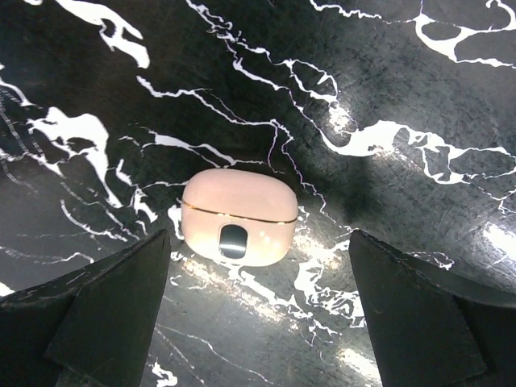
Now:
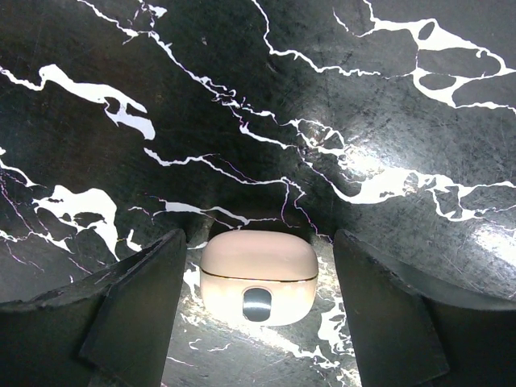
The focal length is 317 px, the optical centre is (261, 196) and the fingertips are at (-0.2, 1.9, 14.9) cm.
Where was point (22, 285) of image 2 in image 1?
[17, 204]
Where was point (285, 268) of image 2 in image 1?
[264, 208]
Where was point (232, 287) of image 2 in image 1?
[210, 221]
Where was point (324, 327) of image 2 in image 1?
[301, 277]
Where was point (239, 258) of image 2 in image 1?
[220, 193]
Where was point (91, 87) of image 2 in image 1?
[88, 6]
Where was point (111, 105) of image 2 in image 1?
[107, 27]
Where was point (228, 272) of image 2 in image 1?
[208, 205]
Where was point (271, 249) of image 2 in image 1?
[252, 188]
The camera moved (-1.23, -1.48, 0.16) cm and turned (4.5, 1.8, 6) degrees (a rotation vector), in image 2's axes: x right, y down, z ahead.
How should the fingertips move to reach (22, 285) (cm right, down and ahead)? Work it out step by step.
Same point in image 1: (17, 204)
Lens distortion: small
With the camera's turn undone = (17, 204) rotated by (-4.5, -1.8, -6) degrees = (2, 256)
Parallax in y = 256 - 285 = -29 px
Pixels from centre = 256 - 196 = 60 px
Depth = (focal length * move down - pixels from centre * move ahead) / parallax = (317 * (-1.48) - 60 * 0.16) / (-29) = (-469.16 - 9.6) / (-29) = -478.76 / (-29) = 16.5 cm
Right of the camera ~ -12.6 cm
Down from the camera ~ 4.7 cm
Offset = (right, down, depth) - fingertips = (-12.6, 4.7, 16.5) - (-0.2, 1.9, 14.9) = (-12.4, 2.8, 1.6) cm
Is that point where the fingertips would close? no
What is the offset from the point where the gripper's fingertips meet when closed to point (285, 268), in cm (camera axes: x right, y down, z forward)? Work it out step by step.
Same point in image 1: (264, 208)
Lens distortion: small
With the camera's turn undone = (264, 208) rotated by (-4.5, -1.8, -6) degrees = (257, 233)
Parallax in y = 233 - 268 = -35 px
Pixels from centre = 233 - 196 = 37 px
Depth = (focal length * move down - pixels from centre * move ahead) / parallax = (317 * (-1.48) - 37 * 0.16) / (-35) = (-469.16 - 5.92) / (-35) = -475.08 / (-35) = 13.6 cm
Right of the camera = (x - centre x) * depth / focal length = (285 - 261) * 13.6 / 317 = 1.0 cm
Down from the camera = (y - centre y) * depth / focal length = (268 - 196) * 13.6 / 317 = 3.1 cm
Offset = (right, down, depth) - fingertips = (1.0, 3.1, 13.6) - (-0.2, 1.9, 14.9) = (1.2, 1.2, -1.3) cm
Is that point where the fingertips would close? yes
